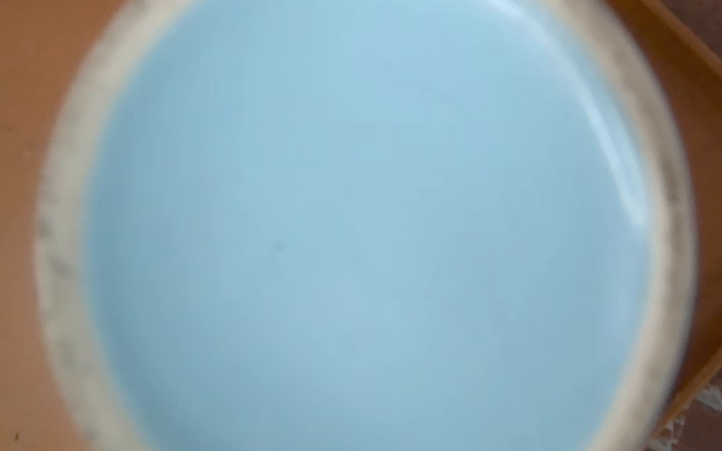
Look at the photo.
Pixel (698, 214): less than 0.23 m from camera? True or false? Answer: true
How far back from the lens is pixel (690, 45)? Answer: 11.1 cm
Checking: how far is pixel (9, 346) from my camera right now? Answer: 18.1 cm
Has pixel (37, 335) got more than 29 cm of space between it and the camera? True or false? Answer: false
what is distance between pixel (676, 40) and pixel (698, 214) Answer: 4.9 cm
